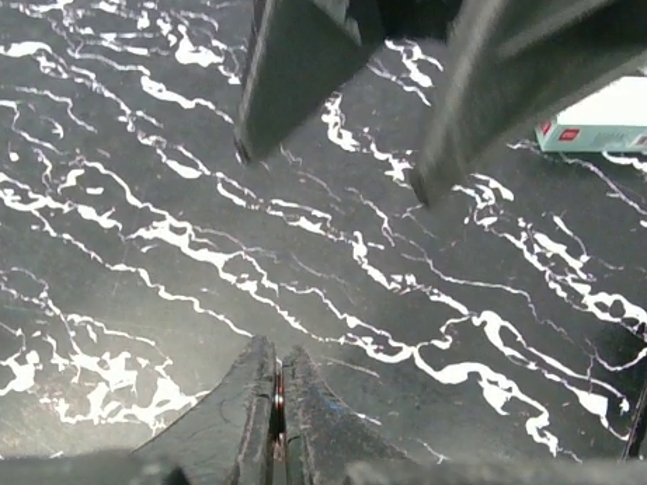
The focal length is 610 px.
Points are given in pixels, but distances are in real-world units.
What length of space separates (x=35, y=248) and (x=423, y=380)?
0.261m

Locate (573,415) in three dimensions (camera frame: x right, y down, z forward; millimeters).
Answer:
(151, 105, 369)

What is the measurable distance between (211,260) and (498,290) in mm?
194

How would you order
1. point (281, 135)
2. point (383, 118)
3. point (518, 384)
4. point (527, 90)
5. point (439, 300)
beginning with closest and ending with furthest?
1. point (527, 90)
2. point (281, 135)
3. point (518, 384)
4. point (439, 300)
5. point (383, 118)

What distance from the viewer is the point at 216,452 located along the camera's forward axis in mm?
78

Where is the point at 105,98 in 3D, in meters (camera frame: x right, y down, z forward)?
(-0.171, -0.113, 0.474)

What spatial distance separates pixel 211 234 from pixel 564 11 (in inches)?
11.66

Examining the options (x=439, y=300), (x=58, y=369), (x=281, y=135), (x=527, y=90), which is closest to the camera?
(x=527, y=90)

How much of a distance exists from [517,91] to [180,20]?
1.494 ft

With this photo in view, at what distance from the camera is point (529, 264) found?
43.3 centimetres

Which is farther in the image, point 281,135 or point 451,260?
point 451,260

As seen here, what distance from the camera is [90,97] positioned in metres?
0.473

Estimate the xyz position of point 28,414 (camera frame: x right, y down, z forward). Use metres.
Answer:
(-0.164, 0.095, 0.322)

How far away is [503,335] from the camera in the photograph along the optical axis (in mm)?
396

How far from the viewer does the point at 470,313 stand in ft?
1.320

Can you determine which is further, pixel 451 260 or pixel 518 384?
pixel 451 260

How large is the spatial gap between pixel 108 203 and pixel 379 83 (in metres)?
0.250

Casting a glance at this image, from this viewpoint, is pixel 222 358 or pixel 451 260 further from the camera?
pixel 451 260

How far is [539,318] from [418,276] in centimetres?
8.3

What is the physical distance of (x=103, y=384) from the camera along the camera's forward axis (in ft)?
1.108

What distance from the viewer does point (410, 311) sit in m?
0.397

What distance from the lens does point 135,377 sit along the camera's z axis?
0.343 m

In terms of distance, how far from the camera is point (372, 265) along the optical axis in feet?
1.359
